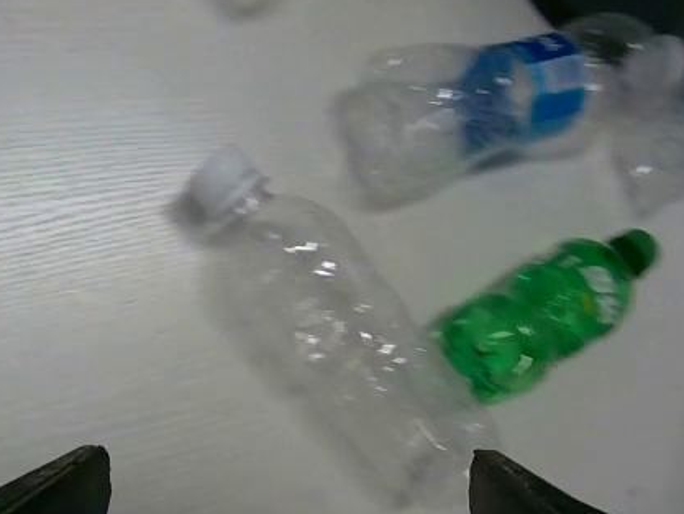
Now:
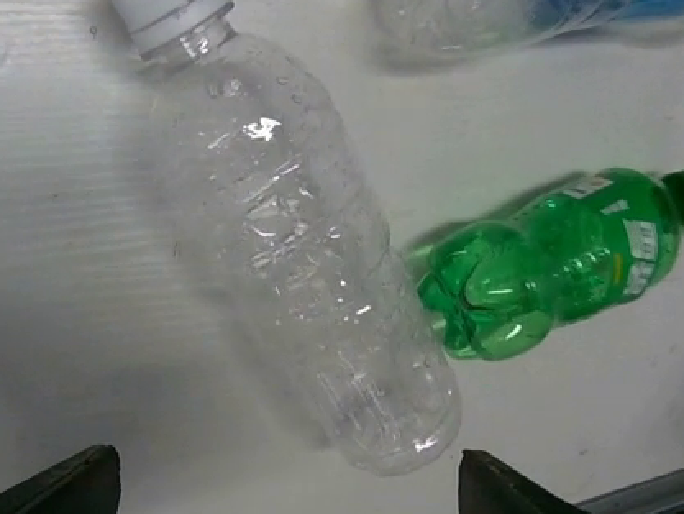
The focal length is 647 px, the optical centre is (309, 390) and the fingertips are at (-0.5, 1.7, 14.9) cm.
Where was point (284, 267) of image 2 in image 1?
[340, 353]
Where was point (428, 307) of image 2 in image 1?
[454, 368]
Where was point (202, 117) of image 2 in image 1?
[259, 259]
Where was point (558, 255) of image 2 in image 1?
[537, 301]
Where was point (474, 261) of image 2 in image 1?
[477, 323]
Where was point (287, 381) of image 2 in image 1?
[360, 449]
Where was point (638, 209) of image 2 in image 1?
[588, 259]
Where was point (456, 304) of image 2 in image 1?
[472, 358]
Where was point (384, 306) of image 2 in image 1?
[420, 371]
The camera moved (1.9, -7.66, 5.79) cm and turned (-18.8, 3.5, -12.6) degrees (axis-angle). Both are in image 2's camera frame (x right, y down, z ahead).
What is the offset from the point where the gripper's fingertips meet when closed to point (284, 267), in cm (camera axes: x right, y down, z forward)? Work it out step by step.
Match in image 1: (340, 353)
Lens distortion: small
With the camera's turn undone = (340, 353) rotated by (18.8, -3.5, 12.6) degrees = (334, 134)
Disparity in y = 134 − 267 = -133 px
Pixels from centre = 134 − 390 = -256 px
Depth = (focal length × move down − pixels from centre × move ahead) / disparity = (647 × (-7.66) − (-256) × 5.79) / (-133) = (-4956.02 − (-1482.24)) / (-133) = -3473.78 / (-133) = 26.1 cm
Right of the camera = (x − centre x) × depth / focal length = (284 − 309) × 26.1 / 647 = -1.0 cm
Down from the camera = (y − centre y) × depth / focal length = (267 − 390) × 26.1 / 647 = -5.0 cm
From the fingertips = (right, down, depth) − fingertips = (-1.0, -5.0, 26.1) − (-0.5, 1.7, 14.9) = (-0.5, -6.7, 11.2) cm
Between the fingers? no
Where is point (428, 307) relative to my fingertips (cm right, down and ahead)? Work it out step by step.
Match in image 1: (454, 368)
Lens distortion: small
With the camera's turn undone = (454, 368) rotated by (18.8, -3.5, 12.6) degrees = (446, 179)
Disparity in y = 179 − 307 = -128 px
Pixels from centre = 179 − 390 = -211 px
Depth = (focal length × move down − pixels from centre × move ahead) / disparity = (647 × (-7.66) − (-211) × 5.79) / (-128) = (-4956.02 − (-1221.69)) / (-128) = -3734.33 / (-128) = 29.2 cm
Right of the camera = (x − centre x) × depth / focal length = (428 − 309) × 29.2 / 647 = 5.4 cm
Down from the camera = (y − centre y) × depth / focal length = (307 − 390) × 29.2 / 647 = -3.7 cm
From the fingertips = (right, down, depth) − fingertips = (5.4, -3.7, 29.2) − (-0.5, 1.7, 14.9) = (5.9, -5.4, 14.3) cm
Between the fingers? no
